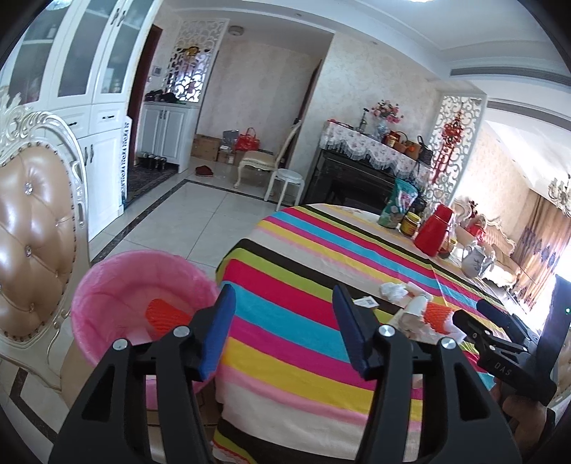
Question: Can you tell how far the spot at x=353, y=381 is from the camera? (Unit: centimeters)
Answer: 28.2cm

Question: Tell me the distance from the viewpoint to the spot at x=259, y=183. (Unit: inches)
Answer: 128.6in

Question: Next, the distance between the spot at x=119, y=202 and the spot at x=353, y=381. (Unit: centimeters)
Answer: 209.3cm

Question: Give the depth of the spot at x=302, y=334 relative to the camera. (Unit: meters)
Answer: 0.344m

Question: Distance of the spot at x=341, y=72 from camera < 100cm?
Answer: no

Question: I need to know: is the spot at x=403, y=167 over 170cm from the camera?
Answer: yes

